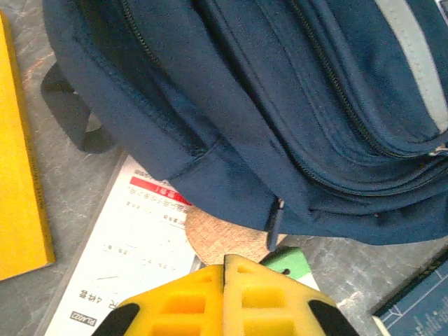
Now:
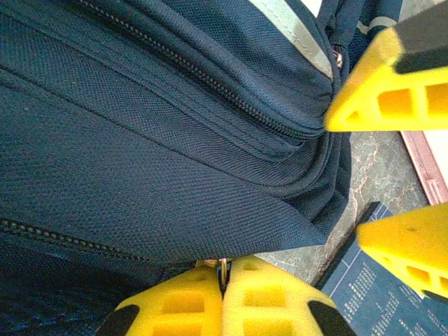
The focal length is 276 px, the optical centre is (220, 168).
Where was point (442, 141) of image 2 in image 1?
out of view
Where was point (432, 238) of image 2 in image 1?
out of view
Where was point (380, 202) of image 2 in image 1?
out of view
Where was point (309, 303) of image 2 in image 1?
on the gripper
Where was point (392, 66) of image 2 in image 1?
out of view
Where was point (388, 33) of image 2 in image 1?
out of view
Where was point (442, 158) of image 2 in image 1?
out of view
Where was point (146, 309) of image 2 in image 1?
on the gripper
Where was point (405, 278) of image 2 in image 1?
out of view
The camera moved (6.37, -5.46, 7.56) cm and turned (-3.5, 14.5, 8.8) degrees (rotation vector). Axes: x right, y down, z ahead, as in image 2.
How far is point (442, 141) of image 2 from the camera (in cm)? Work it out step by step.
Match in image 1: out of view, so can't triangulate
Estimated depth ≈ 27.1 cm
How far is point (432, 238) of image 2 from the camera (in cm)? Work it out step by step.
Match in image 1: out of view, so can't triangulate
Estimated depth ≈ 12.8 cm
